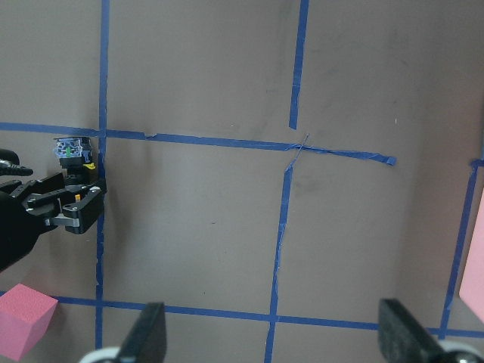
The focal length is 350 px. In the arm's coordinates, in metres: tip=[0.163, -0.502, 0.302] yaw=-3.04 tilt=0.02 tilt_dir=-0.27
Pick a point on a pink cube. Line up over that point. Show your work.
Pink cube: at (26, 309)
Where the gripper would land: (259, 204)
Offset right in the picture ≈ -0.302 m
Offset up in the picture ≈ -0.126 m
Picture right, in the arm's axes = (cos(yaw), sin(yaw)) = (cos(-3.04), sin(-3.04)) = (-0.995, -0.101)
Picture up, in the arm's axes = (-sin(yaw), cos(yaw)) = (0.101, -0.995)
Move = offset right * picture right + offset up * picture up = -0.302 * (-0.995, -0.101) + (-0.126) * (0.101, -0.995) = (0.288, 0.156) m
New position = tip + move = (0.163, -0.502) + (0.288, 0.156) = (0.451, -0.346) m
Length of the move = sqrt(0.288^2 + 0.156^2) = 0.328 m
Lined up before the move (within 0.02 m)? 0.328 >= 0.02, so no
